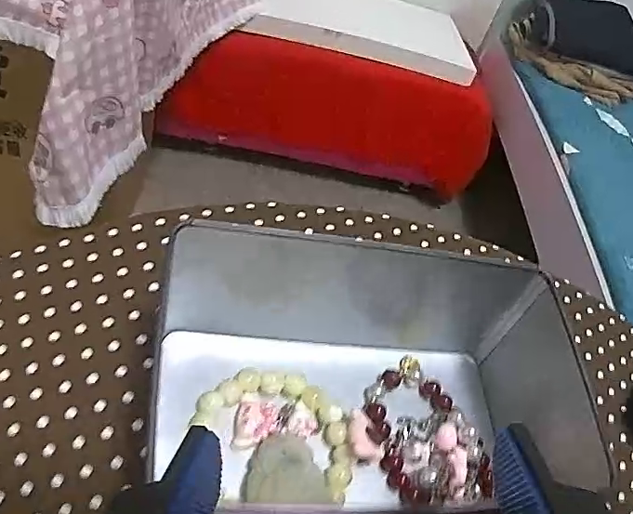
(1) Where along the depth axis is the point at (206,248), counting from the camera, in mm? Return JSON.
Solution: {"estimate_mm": 192}
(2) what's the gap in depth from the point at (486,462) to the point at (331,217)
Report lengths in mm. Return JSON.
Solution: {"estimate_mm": 82}
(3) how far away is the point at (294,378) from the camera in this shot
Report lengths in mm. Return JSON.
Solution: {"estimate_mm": 226}
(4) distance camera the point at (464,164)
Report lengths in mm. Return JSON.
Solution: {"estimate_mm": 1371}
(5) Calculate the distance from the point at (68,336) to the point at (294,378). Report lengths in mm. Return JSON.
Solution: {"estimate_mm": 95}
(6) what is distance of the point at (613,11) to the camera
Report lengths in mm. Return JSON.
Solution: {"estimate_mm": 1210}
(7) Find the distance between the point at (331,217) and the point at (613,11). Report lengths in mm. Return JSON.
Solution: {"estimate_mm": 1308}
